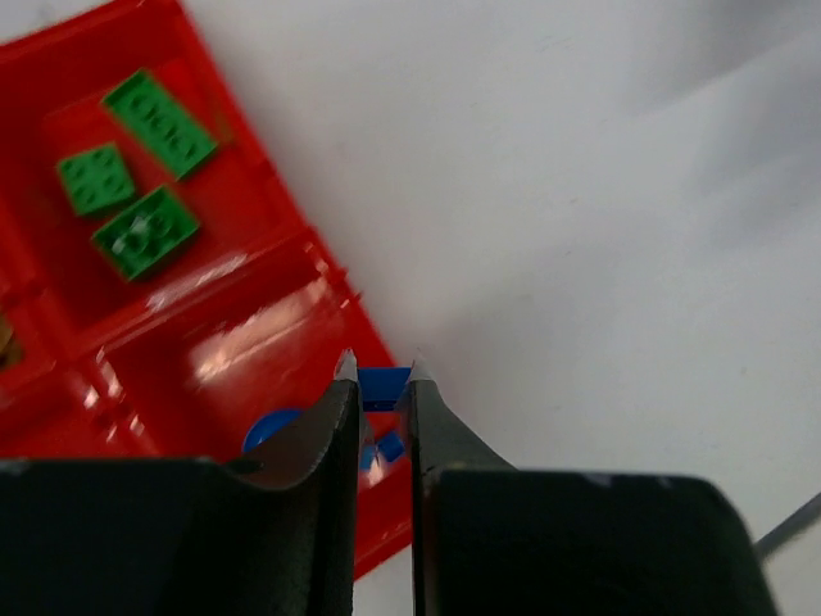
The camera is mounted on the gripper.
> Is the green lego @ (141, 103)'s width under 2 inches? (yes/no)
yes
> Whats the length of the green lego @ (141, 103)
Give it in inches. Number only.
2.5
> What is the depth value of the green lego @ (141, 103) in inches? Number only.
11.4
